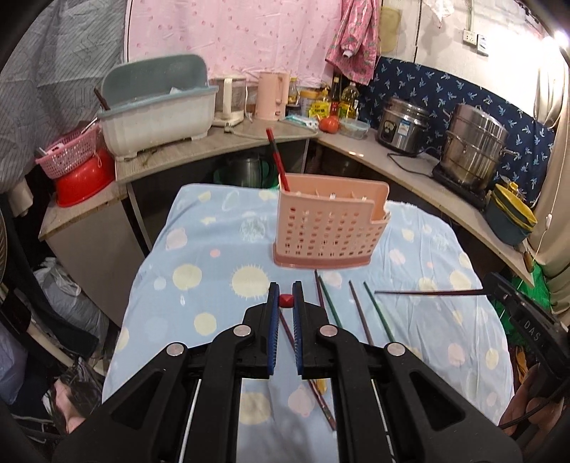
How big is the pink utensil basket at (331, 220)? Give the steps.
Real size: about 15.9 cm
Opposite edges: (327, 267), (337, 177)
Apparent size = sqrt((337 - 327)^2 + (267 - 177)^2) = 91 px
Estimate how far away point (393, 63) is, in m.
0.913
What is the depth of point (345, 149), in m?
0.842
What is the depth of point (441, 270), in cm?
39.8
